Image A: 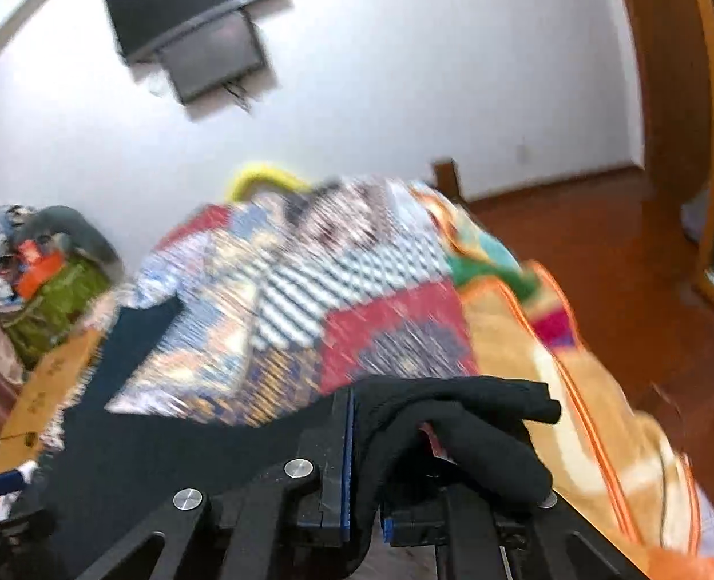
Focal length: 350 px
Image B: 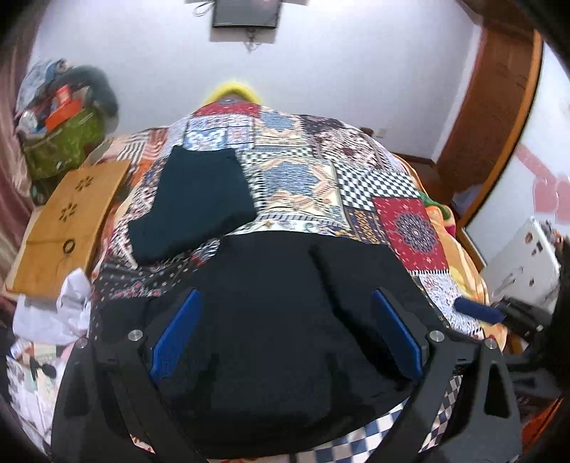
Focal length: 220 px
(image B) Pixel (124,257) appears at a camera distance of 0.317 m.
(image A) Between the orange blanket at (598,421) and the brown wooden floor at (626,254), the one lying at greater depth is the brown wooden floor.
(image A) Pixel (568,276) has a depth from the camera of 1.141 m.
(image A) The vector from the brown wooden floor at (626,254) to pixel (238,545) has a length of 1.553 m.
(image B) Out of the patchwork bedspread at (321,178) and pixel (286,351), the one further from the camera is the patchwork bedspread at (321,178).
